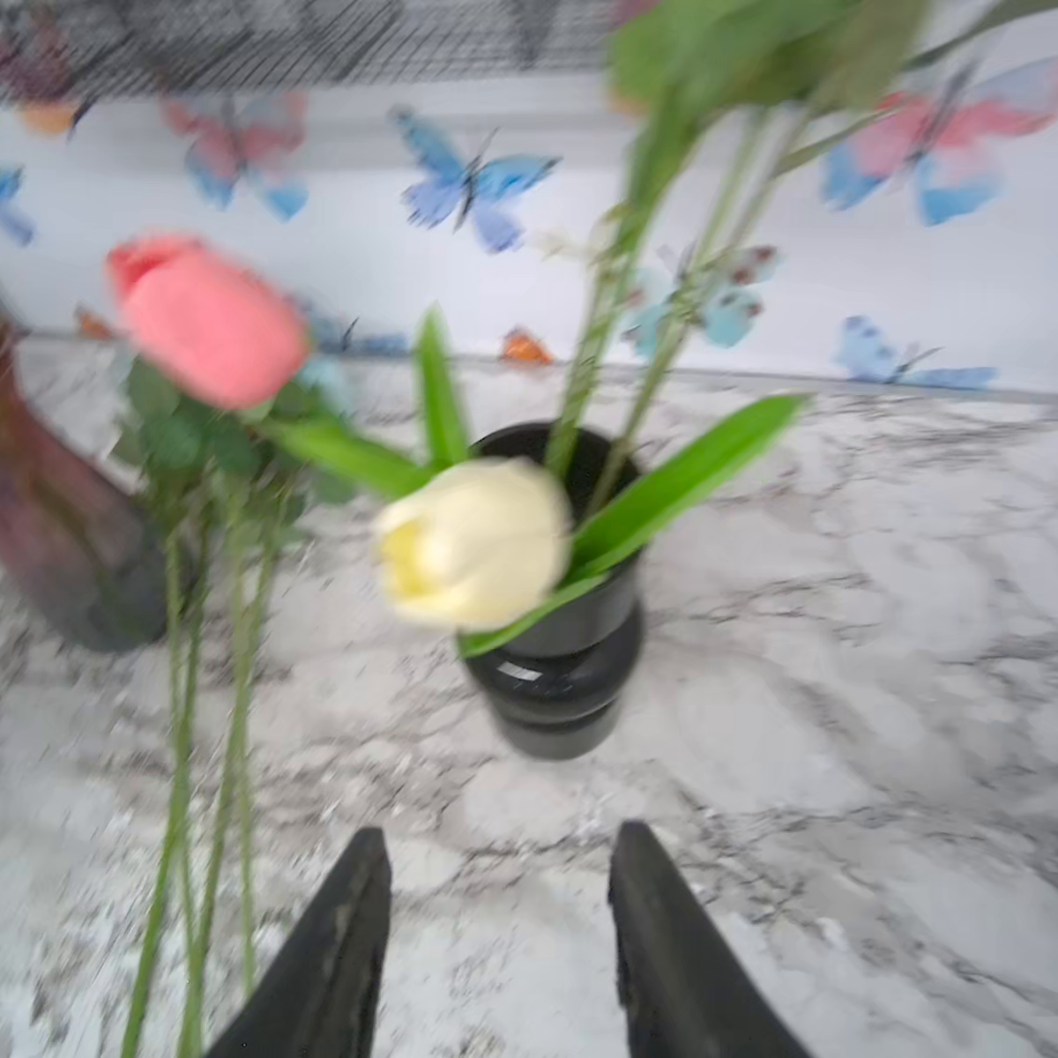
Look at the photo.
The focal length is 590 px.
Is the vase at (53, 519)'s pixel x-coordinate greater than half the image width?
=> no
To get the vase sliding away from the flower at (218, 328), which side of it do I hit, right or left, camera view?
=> right
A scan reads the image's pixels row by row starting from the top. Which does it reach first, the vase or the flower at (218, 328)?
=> the flower
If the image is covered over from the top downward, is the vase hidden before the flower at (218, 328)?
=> no
